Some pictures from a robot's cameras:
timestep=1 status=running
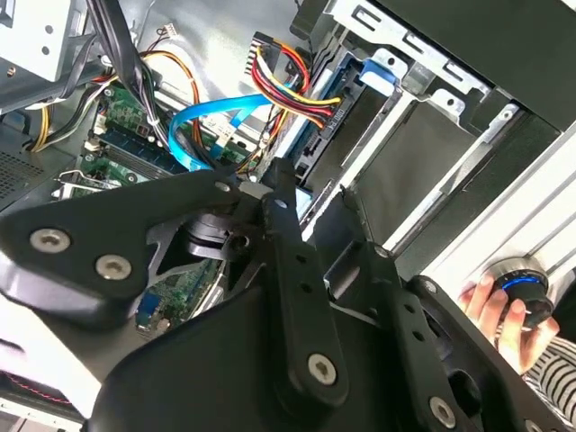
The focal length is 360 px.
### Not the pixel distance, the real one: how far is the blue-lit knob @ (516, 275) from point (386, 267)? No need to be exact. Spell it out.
Thirty-six centimetres.

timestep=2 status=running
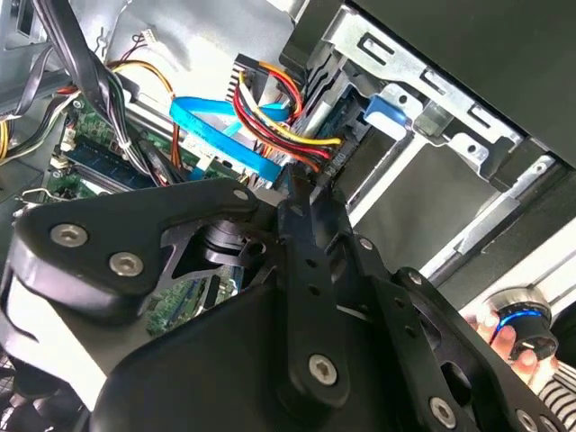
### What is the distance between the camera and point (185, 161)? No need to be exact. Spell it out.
Twenty-seven centimetres.

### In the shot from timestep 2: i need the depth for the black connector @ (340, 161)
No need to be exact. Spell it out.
Fifteen centimetres.

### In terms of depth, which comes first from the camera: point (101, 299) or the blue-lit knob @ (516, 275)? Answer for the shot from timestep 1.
Point (101, 299).

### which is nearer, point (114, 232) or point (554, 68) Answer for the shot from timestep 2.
Point (114, 232).

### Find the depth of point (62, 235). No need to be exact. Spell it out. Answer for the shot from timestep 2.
Seven centimetres.

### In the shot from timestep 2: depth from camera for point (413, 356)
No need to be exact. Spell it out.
Eight centimetres.

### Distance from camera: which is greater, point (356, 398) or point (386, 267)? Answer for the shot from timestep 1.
Point (386, 267).

